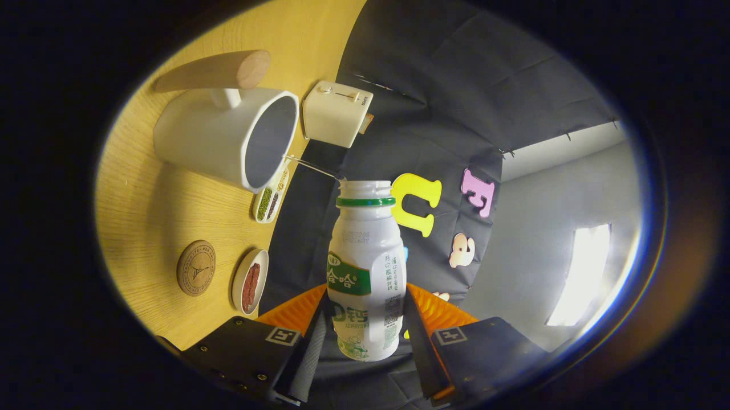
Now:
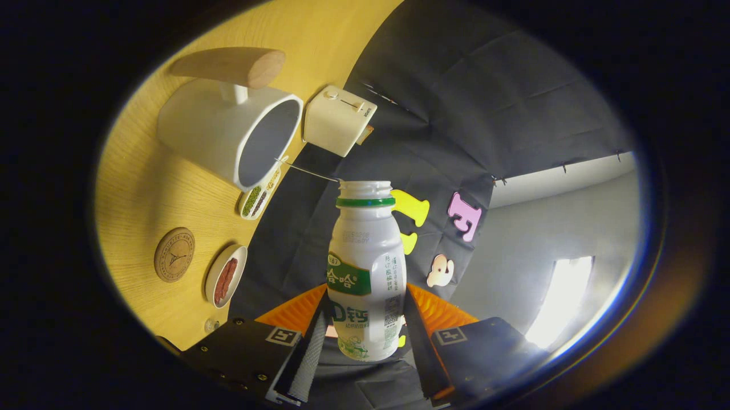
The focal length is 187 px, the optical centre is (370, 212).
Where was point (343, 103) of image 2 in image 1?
[338, 95]
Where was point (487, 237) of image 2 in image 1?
[504, 210]
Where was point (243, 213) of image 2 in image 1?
[258, 217]
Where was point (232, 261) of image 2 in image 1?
[255, 266]
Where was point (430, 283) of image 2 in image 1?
[453, 264]
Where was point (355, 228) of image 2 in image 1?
moved
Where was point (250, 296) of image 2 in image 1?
[276, 299]
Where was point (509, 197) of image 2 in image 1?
[521, 168]
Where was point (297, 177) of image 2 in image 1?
[306, 174]
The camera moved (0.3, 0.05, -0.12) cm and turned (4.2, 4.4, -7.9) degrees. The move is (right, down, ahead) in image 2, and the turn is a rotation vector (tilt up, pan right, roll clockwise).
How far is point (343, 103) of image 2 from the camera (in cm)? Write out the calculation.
In image 1: (338, 95)
Lens distortion: too large to triangulate
Depth ~ 41.4 cm
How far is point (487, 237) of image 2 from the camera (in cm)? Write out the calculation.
In image 1: (504, 210)
Lens distortion: too large to triangulate
Depth ~ 221.0 cm
